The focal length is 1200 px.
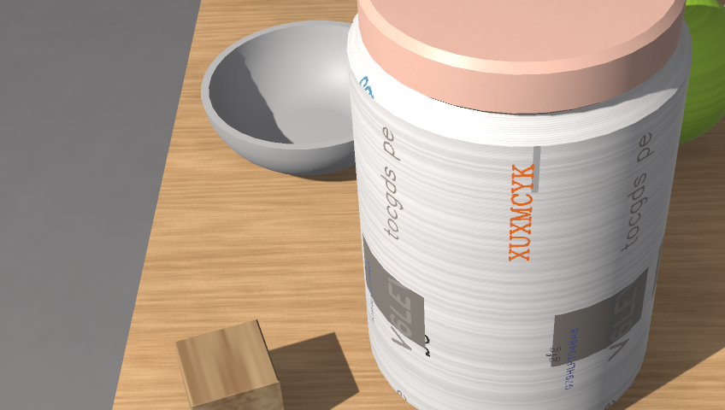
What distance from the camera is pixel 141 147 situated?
5.317 ft

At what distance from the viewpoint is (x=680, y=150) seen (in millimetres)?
451

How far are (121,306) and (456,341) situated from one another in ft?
3.677

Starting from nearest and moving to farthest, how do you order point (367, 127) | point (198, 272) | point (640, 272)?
point (367, 127)
point (640, 272)
point (198, 272)

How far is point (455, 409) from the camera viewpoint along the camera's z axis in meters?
0.350

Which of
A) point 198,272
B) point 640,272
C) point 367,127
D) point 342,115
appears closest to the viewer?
point 367,127

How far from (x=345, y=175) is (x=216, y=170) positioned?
50 mm

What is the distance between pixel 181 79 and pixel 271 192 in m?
1.317

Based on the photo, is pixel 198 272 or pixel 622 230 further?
pixel 198 272

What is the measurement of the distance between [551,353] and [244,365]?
0.294ft

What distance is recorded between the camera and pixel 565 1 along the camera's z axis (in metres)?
0.285

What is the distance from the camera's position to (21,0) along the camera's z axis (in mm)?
1913

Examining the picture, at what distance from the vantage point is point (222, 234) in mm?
431

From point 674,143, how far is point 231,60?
21.1 centimetres

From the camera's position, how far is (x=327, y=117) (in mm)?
472

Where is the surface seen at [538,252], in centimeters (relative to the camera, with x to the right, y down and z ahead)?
(4.4, 1.2, 30.0)

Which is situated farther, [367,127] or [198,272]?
[198,272]

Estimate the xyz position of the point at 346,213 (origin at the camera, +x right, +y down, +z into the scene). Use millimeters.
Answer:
(-6, 3, 436)

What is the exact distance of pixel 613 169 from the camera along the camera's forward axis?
288 mm

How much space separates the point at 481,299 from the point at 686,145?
0.567 feet

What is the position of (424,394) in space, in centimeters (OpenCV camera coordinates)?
(1.8, 5.6, 35.3)

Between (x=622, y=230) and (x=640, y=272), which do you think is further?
(x=640, y=272)

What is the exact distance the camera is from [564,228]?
29.6cm
